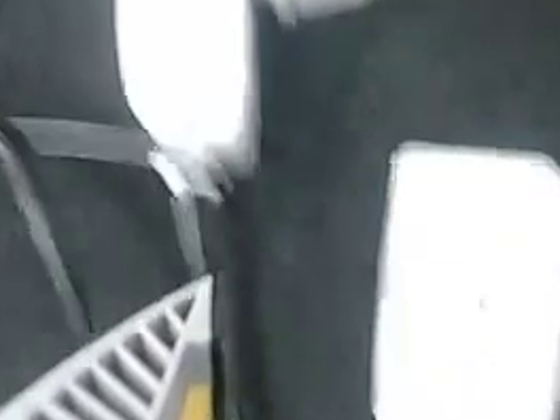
far object the spot at (365, 160) vs the spot at (442, 355) = spot at (365, 160)
sensor-to-white outlet socket seen at (474, 291) distance (centimeters) = 16.7
nearer the camera, the spot at (370, 9) or the spot at (162, 308) = spot at (162, 308)
the spot at (319, 253) distance from viewpoint (centimeters) = 19.5
